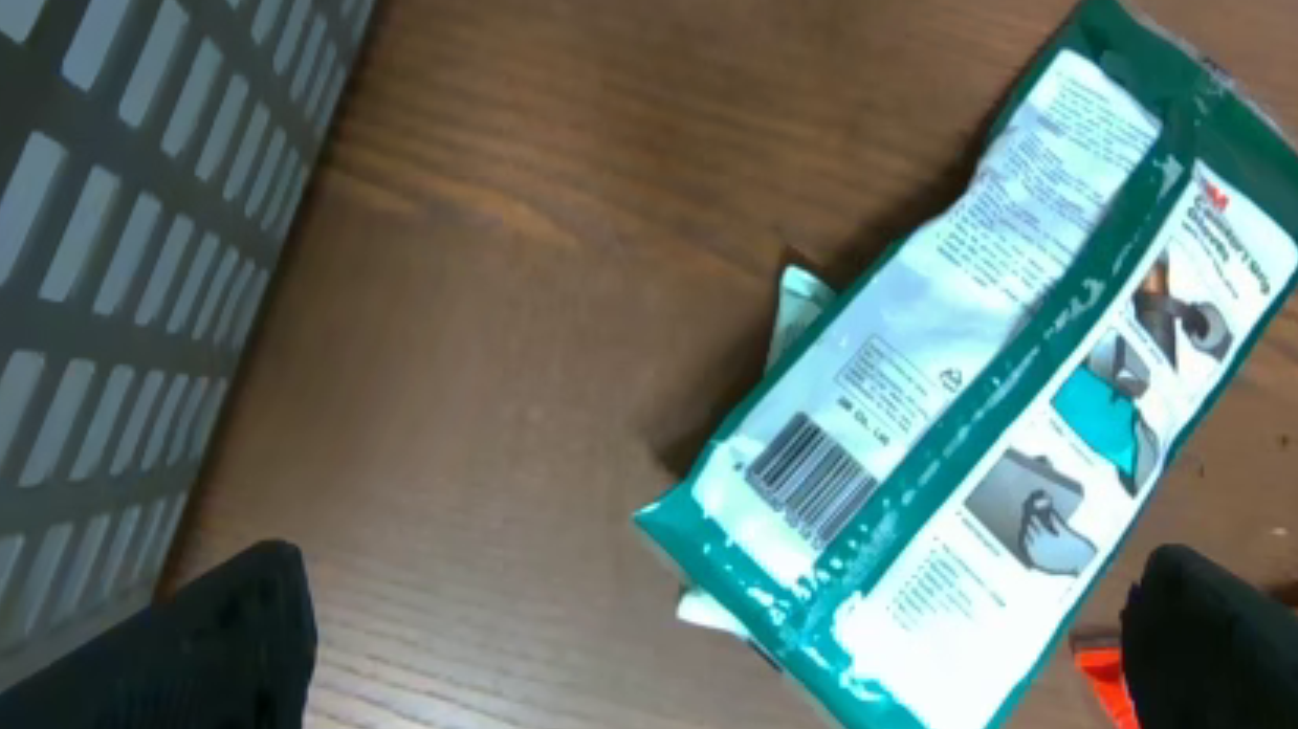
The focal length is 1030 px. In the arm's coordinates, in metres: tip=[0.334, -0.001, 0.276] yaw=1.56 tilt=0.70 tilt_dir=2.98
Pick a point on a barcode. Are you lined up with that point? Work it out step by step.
Barcode: at (806, 472)
Where the gripper would land if lowered straight down: (608, 509)
Error right in the image ~ 0.064 m
Error up in the image ~ 0.013 m
Image right, in the arm's axes = (cos(yaw), sin(yaw)) = (cos(1.56), sin(1.56)) = (0.011, 1.000)
Image up, in the arm's axes = (-sin(yaw), cos(yaw)) = (-1.000, 0.011)
Move = error right * image right + error up * image up = 0.064 * (0.011, 1.000) + 0.013 * (-1.000, 0.011) = (-0.012, 0.064) m
New position = tip + move = (0.334, -0.001) + (-0.012, 0.064) = (0.322, 0.063) m
Length of the move = sqrt((-0.012)**2 + 0.064**2) = 0.065 m
Lined up (within 0.02 m)? 0.065 >= 0.02, so no
